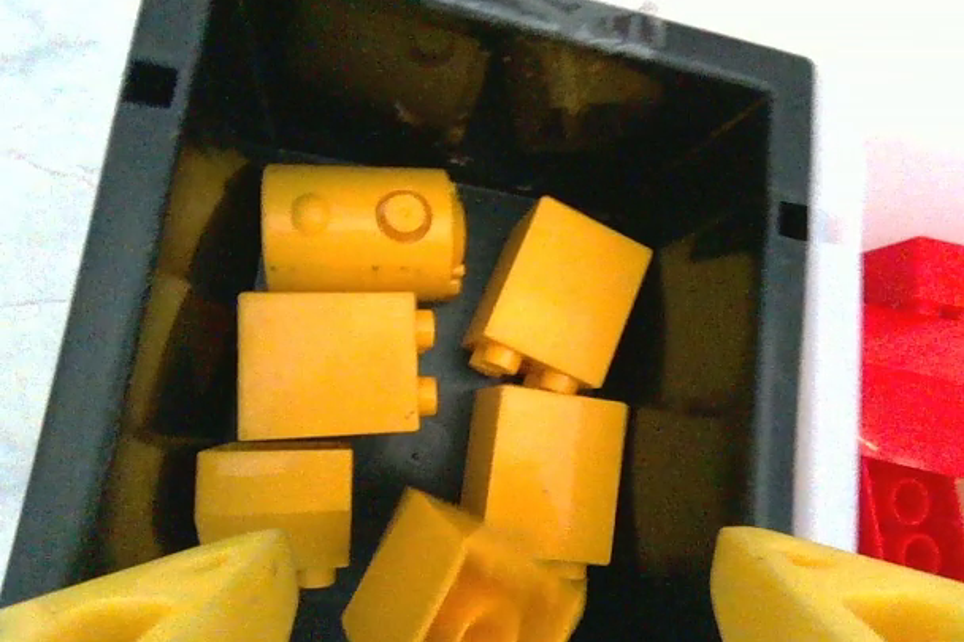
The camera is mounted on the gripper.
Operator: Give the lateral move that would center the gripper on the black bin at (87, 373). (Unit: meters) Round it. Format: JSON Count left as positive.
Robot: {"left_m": 0.06}
